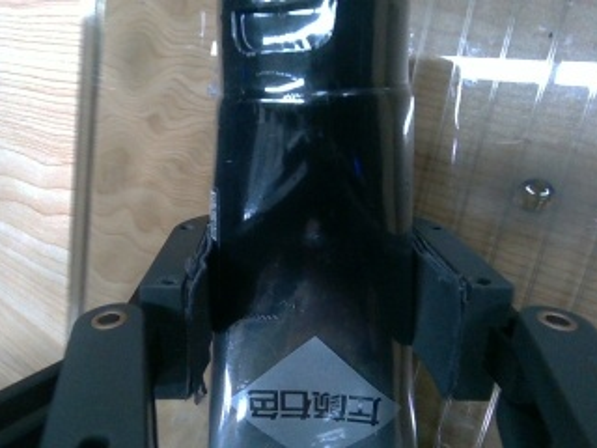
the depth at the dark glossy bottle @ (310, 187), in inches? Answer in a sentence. The range from the camera to the dark glossy bottle @ (310, 187) is 3.0 inches.
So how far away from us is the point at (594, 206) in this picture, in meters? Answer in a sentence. Along the camera's viewing axis, the point at (594, 206) is 0.103 meters out.
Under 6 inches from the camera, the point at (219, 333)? yes
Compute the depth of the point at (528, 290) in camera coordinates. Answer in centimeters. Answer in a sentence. Along the camera's viewing axis, the point at (528, 290) is 11.2 centimeters out.
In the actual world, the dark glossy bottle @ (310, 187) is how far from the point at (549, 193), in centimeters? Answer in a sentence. The straight-line distance between the dark glossy bottle @ (310, 187) and the point at (549, 193) is 6.8 centimeters.
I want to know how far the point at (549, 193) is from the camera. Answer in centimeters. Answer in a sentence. The point at (549, 193) appears at a camera distance of 10.7 centimeters.
